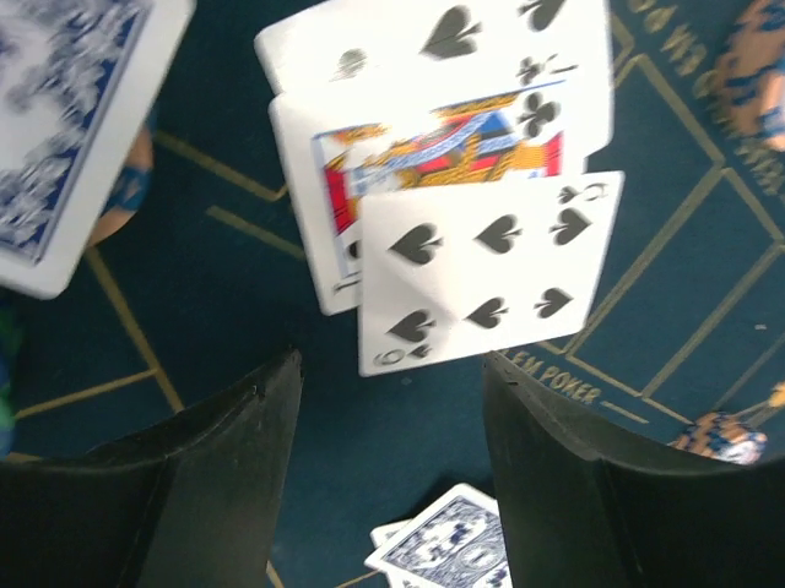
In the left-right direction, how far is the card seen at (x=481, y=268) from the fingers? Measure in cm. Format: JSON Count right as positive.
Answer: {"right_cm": 3.0}
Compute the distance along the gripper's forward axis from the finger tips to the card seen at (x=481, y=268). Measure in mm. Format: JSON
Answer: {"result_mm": 27}
